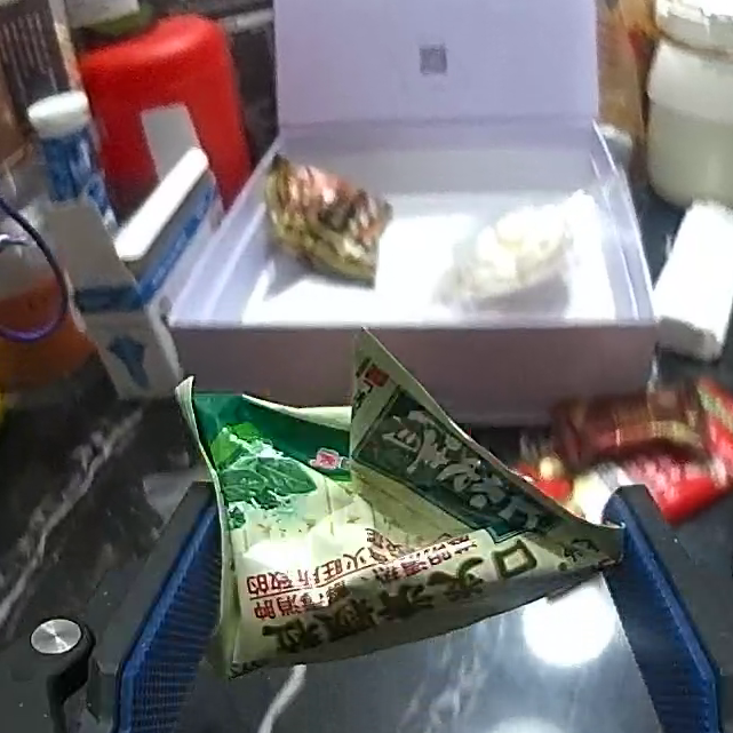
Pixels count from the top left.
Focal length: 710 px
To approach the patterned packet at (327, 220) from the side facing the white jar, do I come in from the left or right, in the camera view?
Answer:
right
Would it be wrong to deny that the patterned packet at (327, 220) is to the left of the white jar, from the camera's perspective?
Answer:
yes
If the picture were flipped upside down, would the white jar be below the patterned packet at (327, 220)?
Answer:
yes
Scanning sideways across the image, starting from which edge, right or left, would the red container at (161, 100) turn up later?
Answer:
right
